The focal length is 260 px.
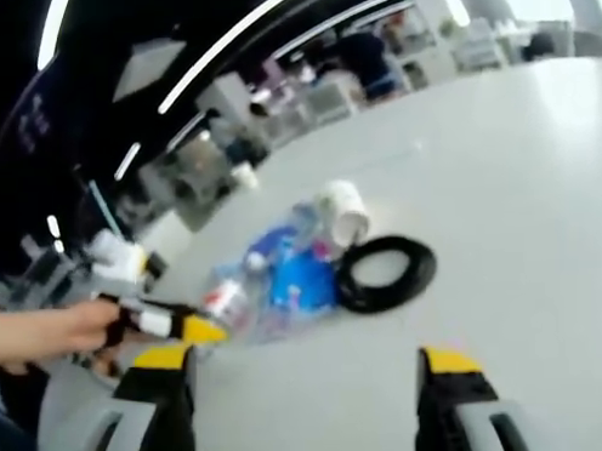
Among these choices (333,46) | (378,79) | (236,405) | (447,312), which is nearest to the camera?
(447,312)

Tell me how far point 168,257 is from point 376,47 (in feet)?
9.09

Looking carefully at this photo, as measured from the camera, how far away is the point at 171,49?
2461mm

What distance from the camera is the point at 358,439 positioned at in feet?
0.47

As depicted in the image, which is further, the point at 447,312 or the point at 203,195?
the point at 203,195

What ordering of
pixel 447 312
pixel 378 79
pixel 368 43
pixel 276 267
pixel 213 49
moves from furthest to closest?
pixel 213 49 → pixel 378 79 → pixel 368 43 → pixel 276 267 → pixel 447 312

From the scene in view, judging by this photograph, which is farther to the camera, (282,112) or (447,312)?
(282,112)

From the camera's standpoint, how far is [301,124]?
3.04 meters

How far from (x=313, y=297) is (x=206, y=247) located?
19.11 inches

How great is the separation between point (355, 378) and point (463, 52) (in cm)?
330.2

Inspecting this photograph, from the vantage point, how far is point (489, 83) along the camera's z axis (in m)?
0.56

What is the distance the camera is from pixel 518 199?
22.6 centimetres

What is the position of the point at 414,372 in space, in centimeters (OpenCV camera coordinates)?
(9.1, 11.8, 16.8)

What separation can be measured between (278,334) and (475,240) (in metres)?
0.25

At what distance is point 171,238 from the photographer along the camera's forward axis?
2.06 metres

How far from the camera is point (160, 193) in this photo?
443.8 centimetres

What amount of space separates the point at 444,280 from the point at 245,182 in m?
0.80

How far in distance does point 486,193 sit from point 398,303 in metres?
0.19

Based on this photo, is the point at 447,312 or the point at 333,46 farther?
the point at 333,46

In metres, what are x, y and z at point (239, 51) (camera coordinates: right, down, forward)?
(-1.195, -3.426, 4.106)

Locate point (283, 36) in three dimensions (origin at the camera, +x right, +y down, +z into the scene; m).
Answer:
(-0.359, -3.834, 4.187)

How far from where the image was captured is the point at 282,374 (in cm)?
23.5

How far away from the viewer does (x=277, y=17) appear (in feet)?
12.94
